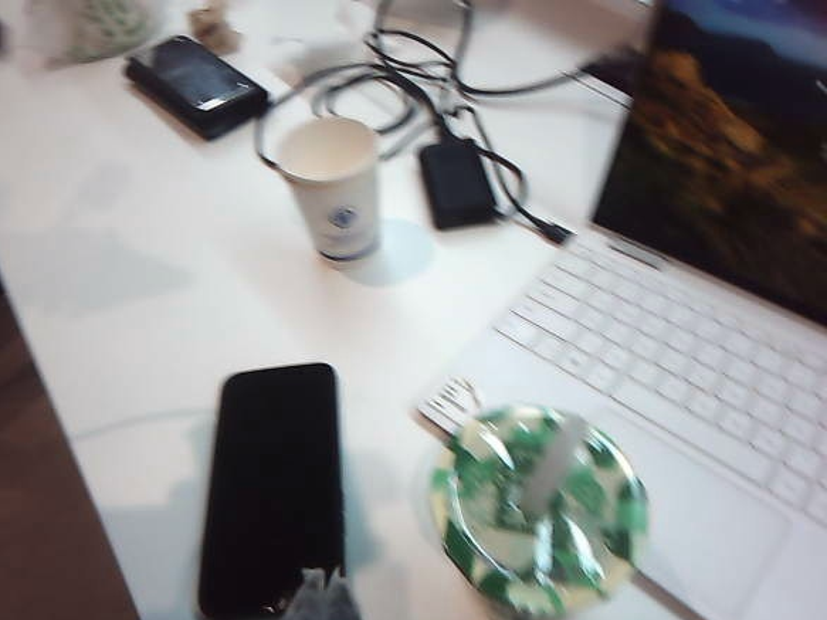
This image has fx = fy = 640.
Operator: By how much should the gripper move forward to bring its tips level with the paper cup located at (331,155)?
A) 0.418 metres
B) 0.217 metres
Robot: A
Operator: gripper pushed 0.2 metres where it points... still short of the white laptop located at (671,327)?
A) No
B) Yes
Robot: B
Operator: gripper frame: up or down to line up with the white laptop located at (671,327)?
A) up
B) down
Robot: B
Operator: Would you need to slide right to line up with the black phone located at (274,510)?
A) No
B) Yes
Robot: A
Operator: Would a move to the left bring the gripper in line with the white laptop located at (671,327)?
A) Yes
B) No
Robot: B
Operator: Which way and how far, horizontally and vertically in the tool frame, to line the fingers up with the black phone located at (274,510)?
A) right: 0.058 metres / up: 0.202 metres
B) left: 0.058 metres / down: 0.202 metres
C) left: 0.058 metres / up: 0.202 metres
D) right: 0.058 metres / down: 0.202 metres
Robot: B
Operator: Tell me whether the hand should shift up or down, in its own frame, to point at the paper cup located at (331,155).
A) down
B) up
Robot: A
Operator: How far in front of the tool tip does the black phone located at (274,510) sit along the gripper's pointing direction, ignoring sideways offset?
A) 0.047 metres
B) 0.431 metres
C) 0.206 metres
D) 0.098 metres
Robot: C
